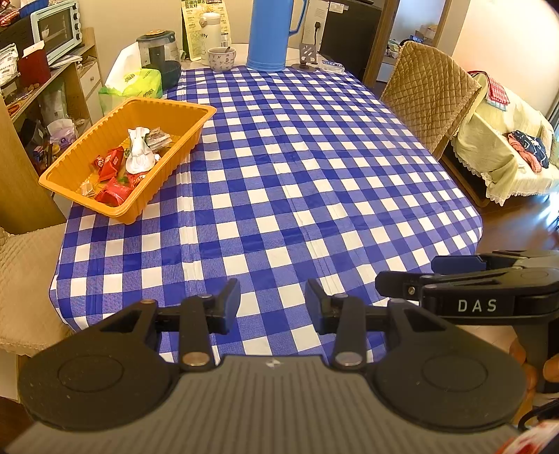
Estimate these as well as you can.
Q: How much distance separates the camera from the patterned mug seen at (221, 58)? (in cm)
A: 65.8
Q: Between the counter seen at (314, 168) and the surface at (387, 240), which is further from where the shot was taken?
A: counter seen at (314, 168)
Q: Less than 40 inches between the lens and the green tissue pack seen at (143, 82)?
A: yes
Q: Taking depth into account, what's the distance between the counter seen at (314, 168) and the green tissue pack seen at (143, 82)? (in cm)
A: 44.1
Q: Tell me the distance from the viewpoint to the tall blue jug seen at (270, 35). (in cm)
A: 64.7
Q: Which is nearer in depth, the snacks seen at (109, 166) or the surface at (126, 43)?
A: snacks seen at (109, 166)
